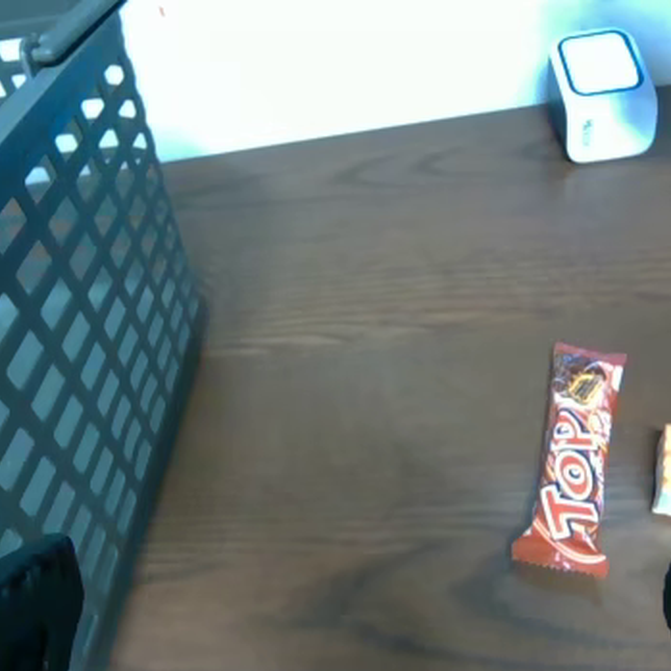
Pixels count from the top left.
> How far away is the small packet at pixel (558, 545) from the hand's fingertips?
The distance separating the small packet at pixel (558, 545) from the fingertips is 0.301 metres.
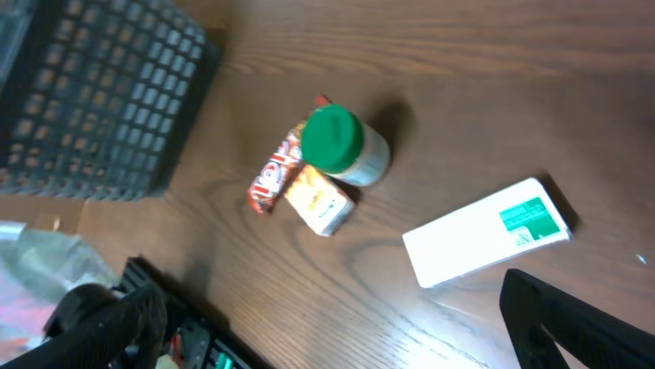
> How far away is the green lid at pixel (333, 132) from the hand's fingertips?
The distance separating the green lid at pixel (333, 132) from the fingertips is 0.238 metres.
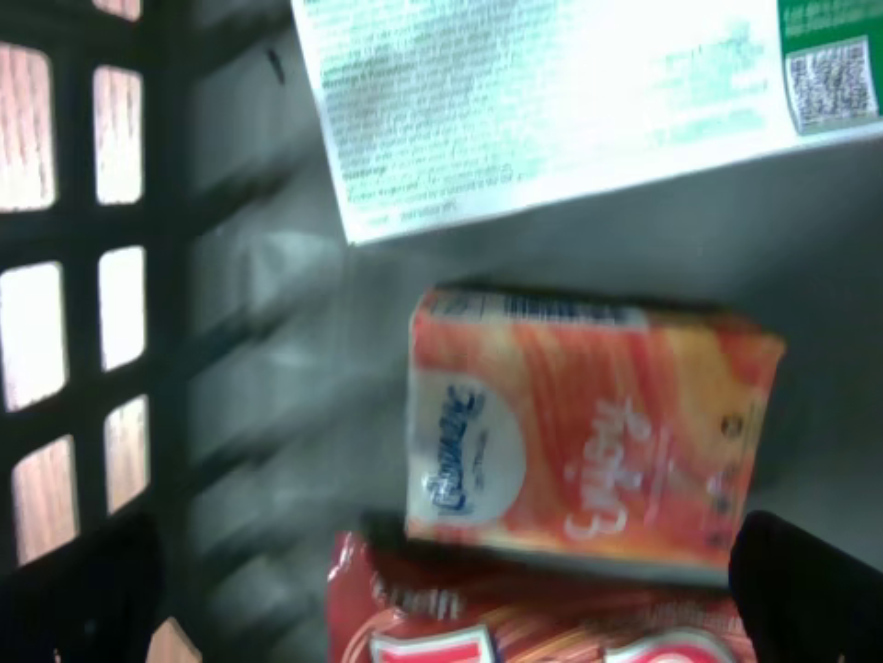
> How far away is the orange box at pixel (587, 404) from the hand's fingertips?
The distance separating the orange box at pixel (587, 404) from the fingertips is 0.045 metres.
